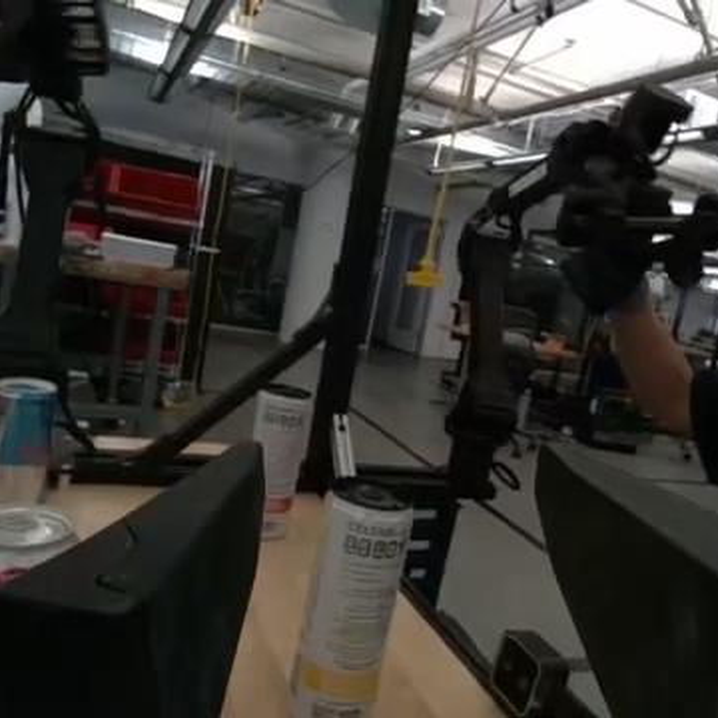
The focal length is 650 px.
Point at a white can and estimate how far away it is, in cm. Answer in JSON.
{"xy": [284, 401], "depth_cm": 65.3}
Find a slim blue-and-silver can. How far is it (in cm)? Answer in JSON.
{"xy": [22, 407], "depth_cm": 58.5}
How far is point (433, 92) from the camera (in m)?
4.662
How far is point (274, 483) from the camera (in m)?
0.667
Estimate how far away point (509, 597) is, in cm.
260.4
